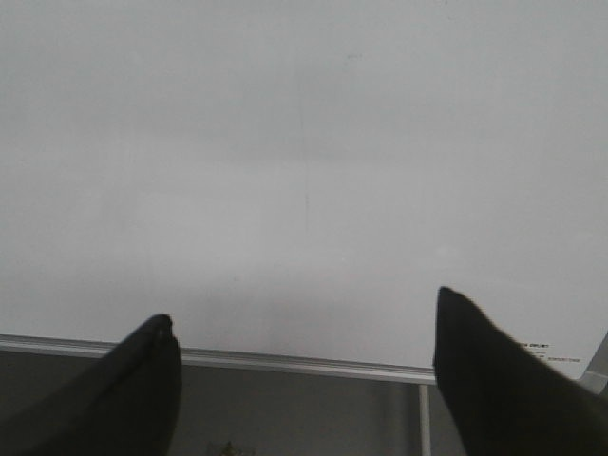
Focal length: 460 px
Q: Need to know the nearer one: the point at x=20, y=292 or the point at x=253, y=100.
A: The point at x=253, y=100.
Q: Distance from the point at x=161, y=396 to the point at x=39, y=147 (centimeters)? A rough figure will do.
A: 24 centimeters.
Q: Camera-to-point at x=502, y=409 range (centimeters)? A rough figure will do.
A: 8 centimeters.
